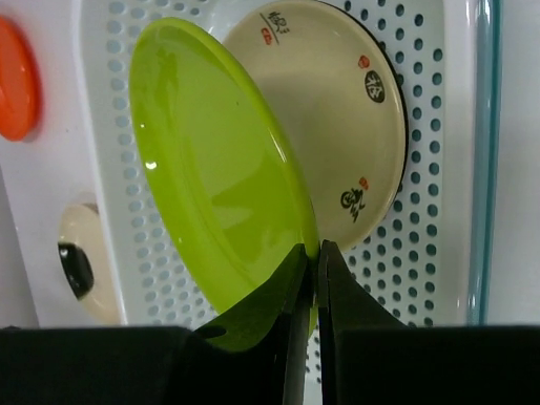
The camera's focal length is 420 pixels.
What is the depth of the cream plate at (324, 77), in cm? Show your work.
True span: about 13.1 cm
Edges: (279, 1), (386, 212)
Span in the image = sqrt((386 - 279)^2 + (212 - 1)^2) = 237 px
Depth = focal length * true span / span in the image = 420 * 13.1 / 237 = 23.2 cm
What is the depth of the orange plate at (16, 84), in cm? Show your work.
True span: about 13.0 cm
Edges: (16, 28), (16, 140)
Span in the image = 140 - 28 = 112 px
Depth = focal length * true span / span in the image = 420 * 13.0 / 112 = 48.8 cm
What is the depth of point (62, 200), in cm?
50.8
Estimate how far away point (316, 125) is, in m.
0.25
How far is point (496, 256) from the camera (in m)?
0.23
